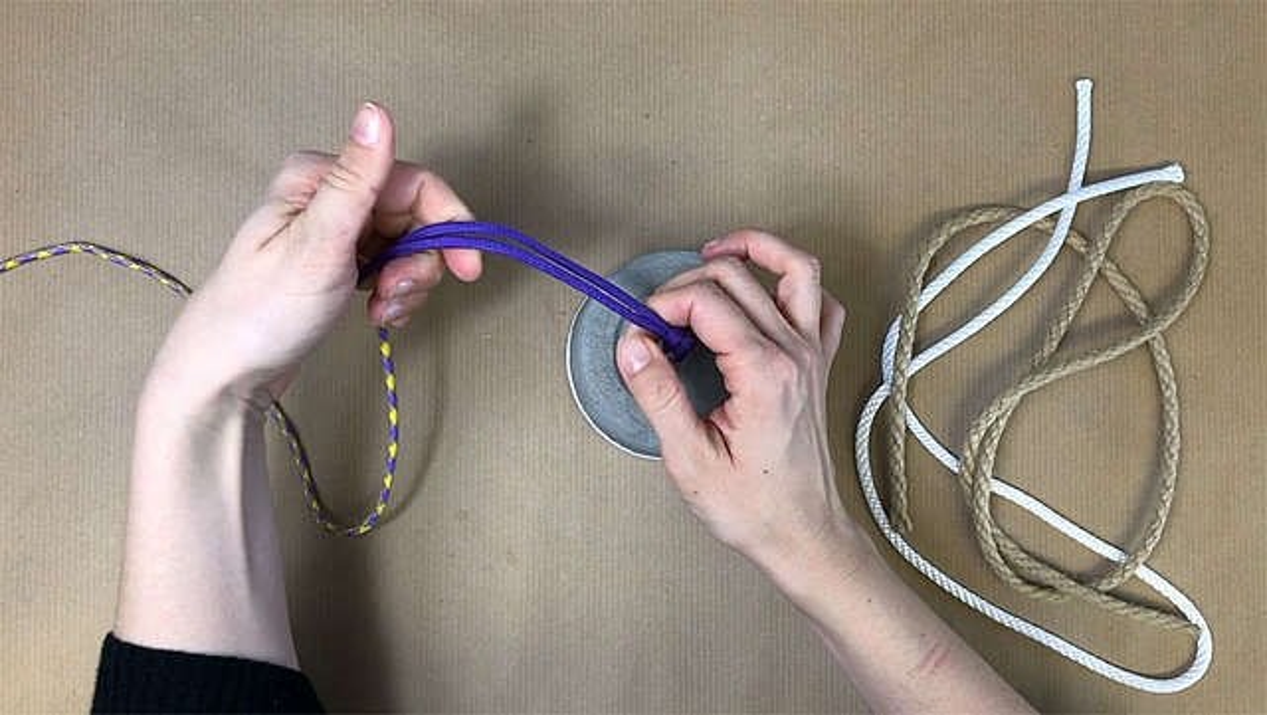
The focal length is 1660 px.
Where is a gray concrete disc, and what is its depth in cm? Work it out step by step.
Pixel: (602, 359)
Opposite edges: (622, 448), (646, 254)
Span in pixels = √((646 − 622)² + (448 − 254)²) = 195 px
Physical span ≈ 10.6 cm
Depth = focal length × physical span / span in pixels = 1660 × 10.6 / 195 = 90.2 cm
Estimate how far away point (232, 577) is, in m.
0.781
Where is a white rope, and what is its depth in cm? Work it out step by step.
Pixel: (996, 484)
Opposite edges: (1056, 650), (1079, 80)
Span in pixels = √((1079 − 1056)² + (650 − 80)²) = 570 px
Physical span ≈ 31.5 cm
Depth = focal length × physical span / span in pixels = 1660 × 31.5 / 570 = 91.7 cm
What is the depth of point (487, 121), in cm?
93.1
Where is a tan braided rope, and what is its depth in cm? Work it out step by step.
Pixel: (1052, 373)
Opposite edges: (1020, 591), (1131, 191)
Span in pixels = √((1131 − 1020)² + (591 − 191)²) = 415 px
Physical span ≈ 22.7 cm
Depth = focal length × physical span / span in pixels = 1660 × 22.7 / 415 = 90.8 cm
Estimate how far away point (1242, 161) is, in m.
0.952
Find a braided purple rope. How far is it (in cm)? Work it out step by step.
Pixel: (539, 262)
Opposite edges: (412, 230), (693, 337)
Span in pixels = √((693 − 412)² + (337 − 230)²) = 301 px
Physical span ≈ 14.5 cm
Depth = focal length × physical span / span in pixels = 1660 × 14.5 / 301 = 80.0 cm
